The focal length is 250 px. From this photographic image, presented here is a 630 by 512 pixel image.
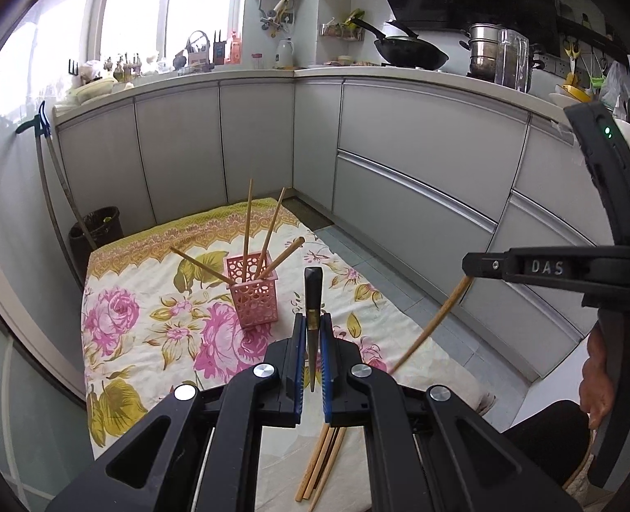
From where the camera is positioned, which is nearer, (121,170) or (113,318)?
(113,318)

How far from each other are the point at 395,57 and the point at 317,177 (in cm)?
71.6

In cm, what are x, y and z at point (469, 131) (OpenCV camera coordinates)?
(42.6, -34.5, 54.5)

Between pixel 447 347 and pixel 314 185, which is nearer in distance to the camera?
pixel 447 347

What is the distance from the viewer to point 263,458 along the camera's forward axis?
23.6cm

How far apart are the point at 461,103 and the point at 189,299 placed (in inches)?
32.81

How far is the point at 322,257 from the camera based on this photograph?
22.54 inches

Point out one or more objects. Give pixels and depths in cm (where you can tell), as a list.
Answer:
- floral cloth [126,340]: 34.6 cm
- dark chopstick [314,295]
- countertop [397,73]: 62.7 cm
- black bin [96,233]
- pink perforated holder [255,294]: 37.5 cm

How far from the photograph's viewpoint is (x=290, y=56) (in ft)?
4.375

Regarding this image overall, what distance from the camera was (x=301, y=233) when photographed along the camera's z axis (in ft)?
2.121

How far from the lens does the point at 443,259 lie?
77.3 cm

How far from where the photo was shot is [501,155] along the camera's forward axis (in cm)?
49.1

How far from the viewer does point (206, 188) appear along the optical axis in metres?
1.174

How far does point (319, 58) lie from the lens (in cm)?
127.6

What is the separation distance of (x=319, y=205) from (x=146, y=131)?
0.965 metres

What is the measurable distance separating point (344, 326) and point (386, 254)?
66.6cm

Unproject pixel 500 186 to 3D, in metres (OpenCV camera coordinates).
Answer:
(0.495, -0.188, 0.527)

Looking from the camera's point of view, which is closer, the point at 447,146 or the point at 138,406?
the point at 138,406
